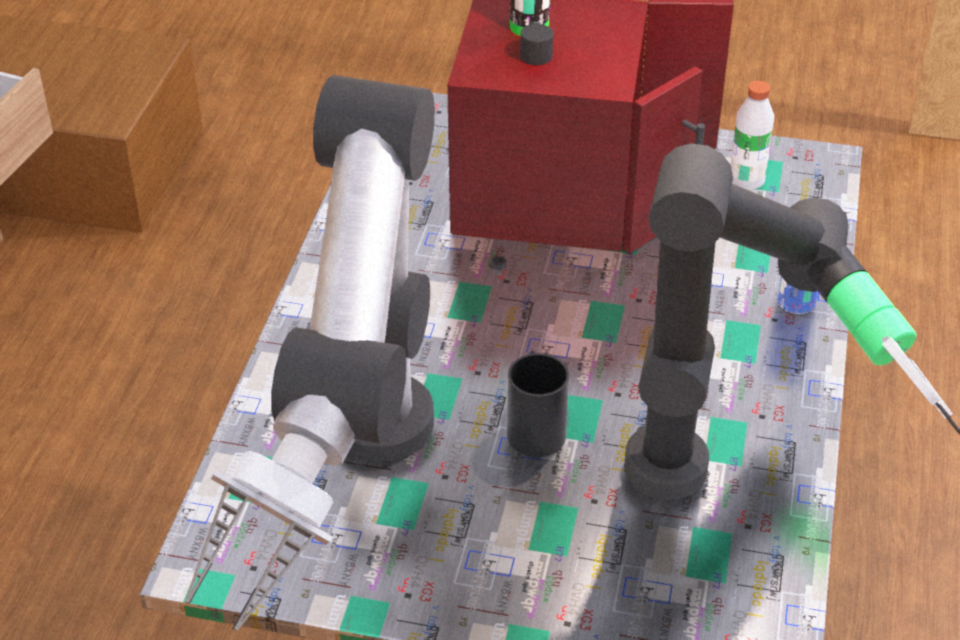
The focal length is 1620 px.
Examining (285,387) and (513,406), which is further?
(513,406)

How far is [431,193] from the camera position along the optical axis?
2.42m

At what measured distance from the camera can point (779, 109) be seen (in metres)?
3.66

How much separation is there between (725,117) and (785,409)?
1.65 m

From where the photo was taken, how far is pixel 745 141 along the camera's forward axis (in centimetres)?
237.2

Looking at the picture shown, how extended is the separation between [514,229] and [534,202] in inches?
2.35

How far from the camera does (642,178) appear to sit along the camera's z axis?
7.335ft

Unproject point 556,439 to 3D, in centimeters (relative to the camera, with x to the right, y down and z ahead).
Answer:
(9.5, 14.9, 202.2)

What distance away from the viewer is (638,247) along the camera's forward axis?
2.32m

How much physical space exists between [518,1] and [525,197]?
27.1cm

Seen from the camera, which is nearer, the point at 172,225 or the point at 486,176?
the point at 486,176

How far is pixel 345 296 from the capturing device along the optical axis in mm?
1647

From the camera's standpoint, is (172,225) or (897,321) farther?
(172,225)

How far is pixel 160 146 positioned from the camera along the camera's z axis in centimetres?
336.8

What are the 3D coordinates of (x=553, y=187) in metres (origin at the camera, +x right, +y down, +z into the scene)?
(0.102, -0.185, 2.263)

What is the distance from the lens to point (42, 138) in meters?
3.00

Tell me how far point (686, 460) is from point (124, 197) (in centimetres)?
168.3
